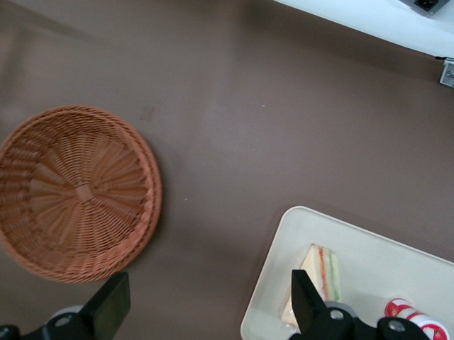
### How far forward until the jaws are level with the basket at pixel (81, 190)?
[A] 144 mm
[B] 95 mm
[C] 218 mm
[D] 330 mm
D

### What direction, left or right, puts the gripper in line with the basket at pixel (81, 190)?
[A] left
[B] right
A

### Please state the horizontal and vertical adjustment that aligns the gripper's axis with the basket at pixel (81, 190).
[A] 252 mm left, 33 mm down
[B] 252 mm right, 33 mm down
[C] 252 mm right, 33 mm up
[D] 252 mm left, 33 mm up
A

